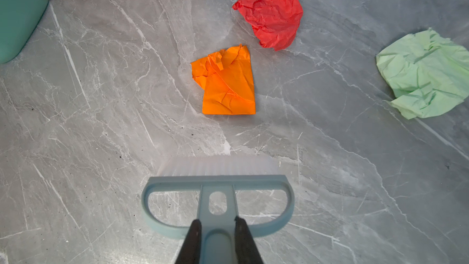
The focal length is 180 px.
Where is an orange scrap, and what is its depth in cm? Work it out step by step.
Location: (227, 84)
Opposite edges: (219, 51), (227, 114)
Apparent size = √((227 - 219)² + (114 - 51)²) = 64 px
Physical size ≈ 8.8 cm
Distance = focal length · physical size / apparent size = 180 · 8.8 / 64 = 24.8 cm
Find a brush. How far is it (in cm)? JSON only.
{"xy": [218, 187], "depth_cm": 11.3}
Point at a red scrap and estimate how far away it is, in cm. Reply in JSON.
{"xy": [271, 12], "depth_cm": 28.9}
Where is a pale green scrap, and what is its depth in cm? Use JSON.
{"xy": [426, 73], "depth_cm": 24.8}
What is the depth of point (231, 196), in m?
0.104
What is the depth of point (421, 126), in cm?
24.9
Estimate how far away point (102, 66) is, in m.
0.313
